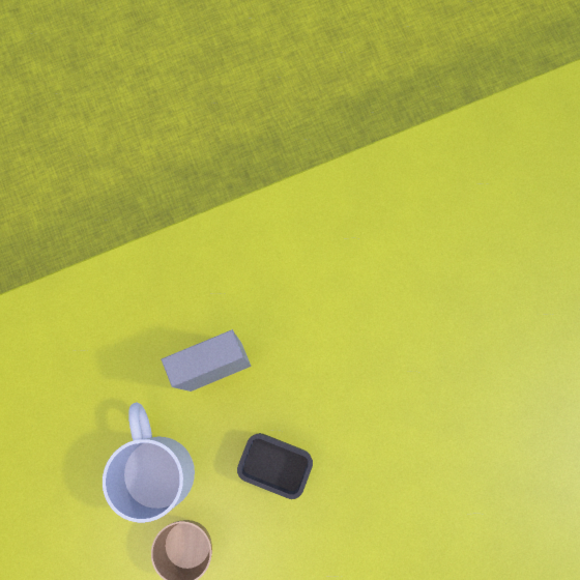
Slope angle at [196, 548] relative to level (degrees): 0
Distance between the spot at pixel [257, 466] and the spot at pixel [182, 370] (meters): 0.167
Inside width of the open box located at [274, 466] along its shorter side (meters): 0.039
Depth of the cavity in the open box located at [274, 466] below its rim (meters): 0.036
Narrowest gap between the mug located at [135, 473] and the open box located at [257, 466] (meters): 0.047
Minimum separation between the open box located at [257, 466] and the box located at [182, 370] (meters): 0.067
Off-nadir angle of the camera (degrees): 10
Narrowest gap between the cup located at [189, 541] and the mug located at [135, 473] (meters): 0.011
